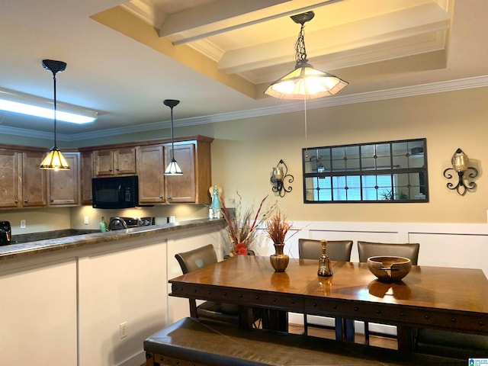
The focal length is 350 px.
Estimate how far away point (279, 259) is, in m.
2.473
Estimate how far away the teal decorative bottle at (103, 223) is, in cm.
507.6
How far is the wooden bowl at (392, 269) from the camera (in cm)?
207.4
